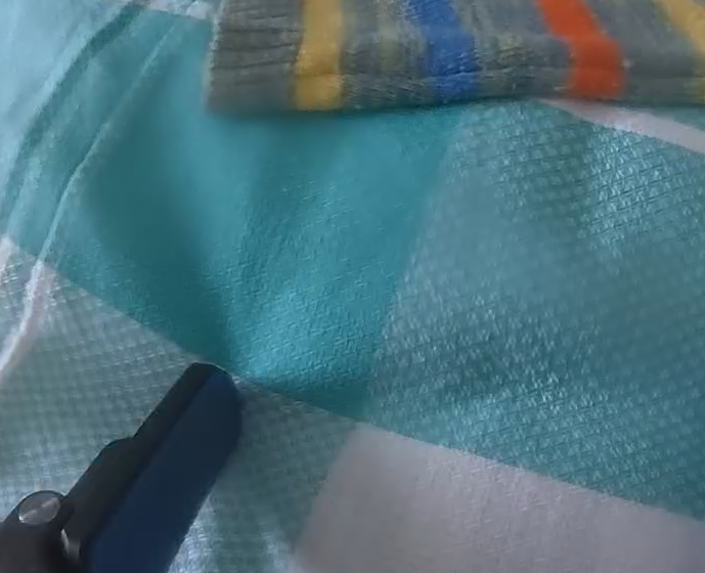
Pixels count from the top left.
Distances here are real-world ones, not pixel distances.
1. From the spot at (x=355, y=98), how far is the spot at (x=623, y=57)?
5.5 centimetres
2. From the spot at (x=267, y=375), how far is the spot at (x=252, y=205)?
3.2 centimetres
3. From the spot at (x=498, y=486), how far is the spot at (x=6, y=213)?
11.5 centimetres
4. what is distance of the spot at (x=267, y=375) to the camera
9.9 centimetres
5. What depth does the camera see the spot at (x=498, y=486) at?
8.3 centimetres
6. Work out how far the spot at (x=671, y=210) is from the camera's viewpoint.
9.8 centimetres
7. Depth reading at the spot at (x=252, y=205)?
11.4 centimetres
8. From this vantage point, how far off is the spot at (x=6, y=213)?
12.7 centimetres
